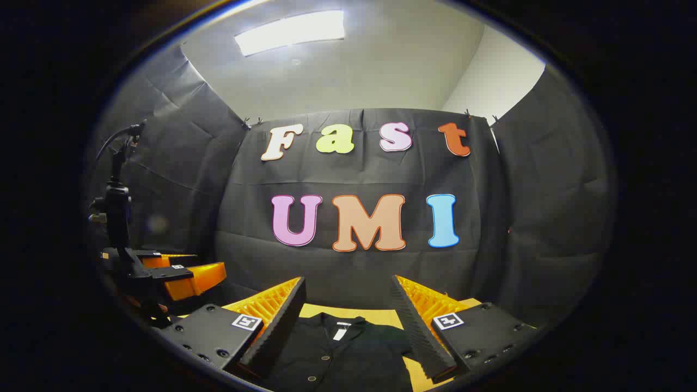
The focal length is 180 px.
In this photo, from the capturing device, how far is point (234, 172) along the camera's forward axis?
107.2 cm

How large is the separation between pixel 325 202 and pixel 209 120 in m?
1.015

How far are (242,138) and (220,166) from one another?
33.2 centimetres

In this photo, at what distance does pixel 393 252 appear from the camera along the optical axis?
0.805m

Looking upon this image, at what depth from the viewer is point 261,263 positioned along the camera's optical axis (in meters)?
0.881

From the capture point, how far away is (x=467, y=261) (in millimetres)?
725

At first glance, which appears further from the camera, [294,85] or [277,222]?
[294,85]

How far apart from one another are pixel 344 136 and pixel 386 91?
1.475m

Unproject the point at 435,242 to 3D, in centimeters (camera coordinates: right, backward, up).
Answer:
(43.6, -78.1, -15.8)

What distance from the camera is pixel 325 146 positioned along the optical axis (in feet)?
3.294

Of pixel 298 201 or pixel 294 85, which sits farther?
pixel 294 85

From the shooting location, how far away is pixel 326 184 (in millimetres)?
936

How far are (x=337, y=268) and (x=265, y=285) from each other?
1.426ft

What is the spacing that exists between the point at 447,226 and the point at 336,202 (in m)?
0.582

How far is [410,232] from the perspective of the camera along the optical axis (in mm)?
814

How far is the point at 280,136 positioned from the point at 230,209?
648 mm

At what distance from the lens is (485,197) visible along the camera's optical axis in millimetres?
775

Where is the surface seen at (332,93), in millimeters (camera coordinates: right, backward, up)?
(-153, -1785, 1718)

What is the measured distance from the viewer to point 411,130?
0.942 metres

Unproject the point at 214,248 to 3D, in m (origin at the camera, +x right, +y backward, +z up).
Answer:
(-0.876, -0.946, -0.267)
